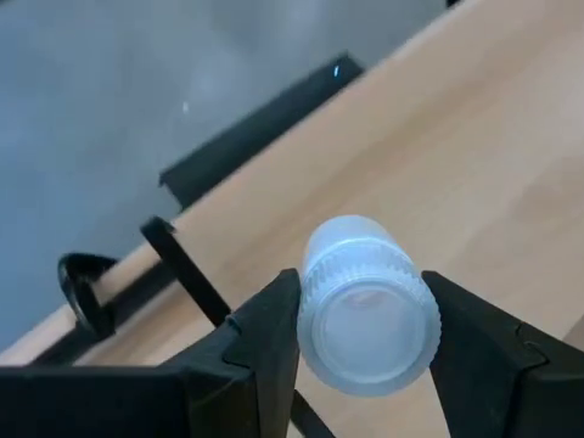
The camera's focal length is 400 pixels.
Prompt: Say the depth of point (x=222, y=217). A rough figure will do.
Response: It's 23 centimetres away.

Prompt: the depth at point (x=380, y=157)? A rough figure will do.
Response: Somewhere near 24 centimetres.

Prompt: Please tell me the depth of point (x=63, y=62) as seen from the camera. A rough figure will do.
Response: Maybe 138 centimetres.

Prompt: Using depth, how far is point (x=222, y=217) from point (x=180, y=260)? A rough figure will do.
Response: My estimate is 4 centimetres.

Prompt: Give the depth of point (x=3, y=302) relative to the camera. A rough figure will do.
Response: It's 125 centimetres away.

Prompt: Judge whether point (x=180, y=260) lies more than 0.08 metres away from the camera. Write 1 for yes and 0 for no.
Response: 1

